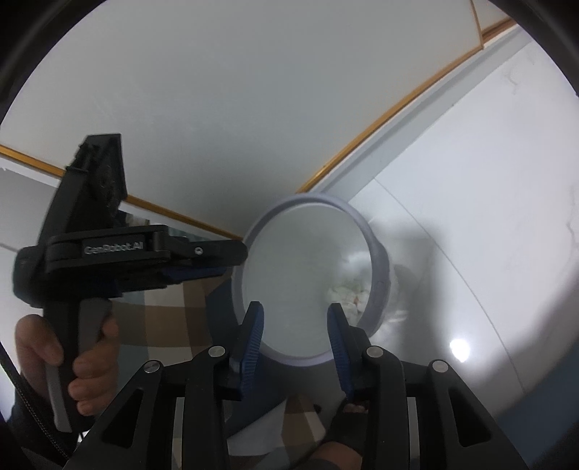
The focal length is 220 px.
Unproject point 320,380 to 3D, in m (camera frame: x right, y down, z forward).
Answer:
(0.053, 0.281, 0.422)

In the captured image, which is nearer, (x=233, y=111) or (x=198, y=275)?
(x=198, y=275)

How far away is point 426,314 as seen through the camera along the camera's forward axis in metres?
0.34

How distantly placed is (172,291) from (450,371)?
0.34m

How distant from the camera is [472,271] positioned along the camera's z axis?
300mm

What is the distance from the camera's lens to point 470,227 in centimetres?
31.4

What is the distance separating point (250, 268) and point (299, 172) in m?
0.18

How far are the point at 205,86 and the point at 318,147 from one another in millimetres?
207

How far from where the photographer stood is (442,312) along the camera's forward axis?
321mm

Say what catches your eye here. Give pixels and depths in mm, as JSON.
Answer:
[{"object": "bin", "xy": [376, 260], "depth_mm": 202}]

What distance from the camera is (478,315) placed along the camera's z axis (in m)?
0.28

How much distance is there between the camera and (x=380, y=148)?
1.269 ft

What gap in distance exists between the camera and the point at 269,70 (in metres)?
0.21

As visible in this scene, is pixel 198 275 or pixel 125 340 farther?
pixel 125 340

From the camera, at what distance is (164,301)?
0.908 feet

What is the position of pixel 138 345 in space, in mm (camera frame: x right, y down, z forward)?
(-201, 121, 213)

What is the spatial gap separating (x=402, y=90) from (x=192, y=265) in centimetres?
42.5
